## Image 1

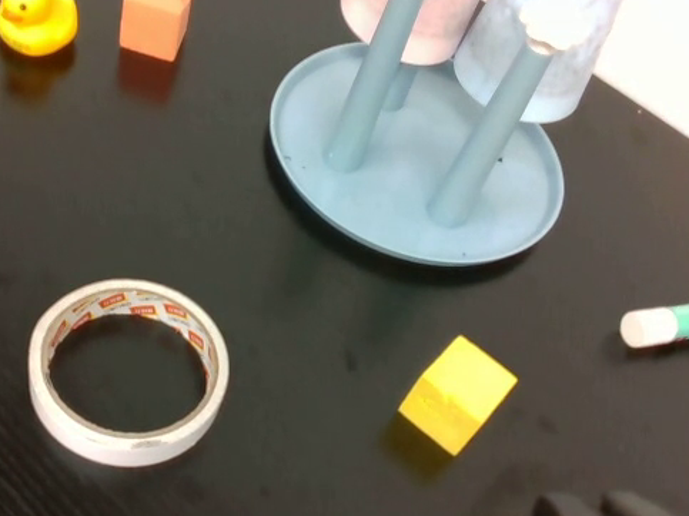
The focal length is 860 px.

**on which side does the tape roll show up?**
left

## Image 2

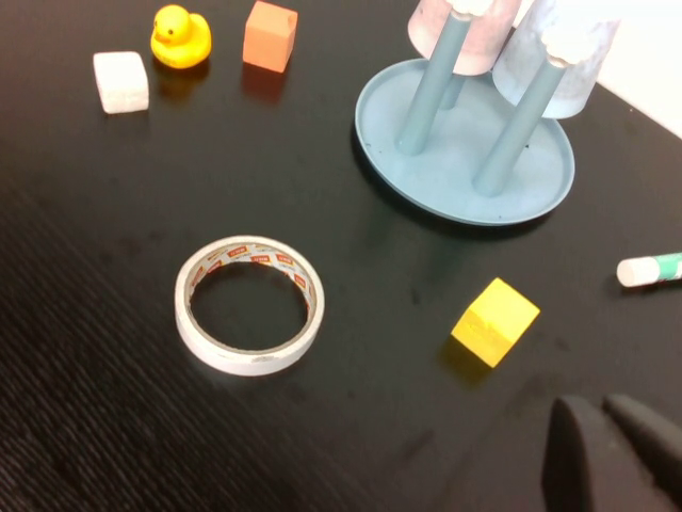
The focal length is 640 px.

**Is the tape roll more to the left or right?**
left

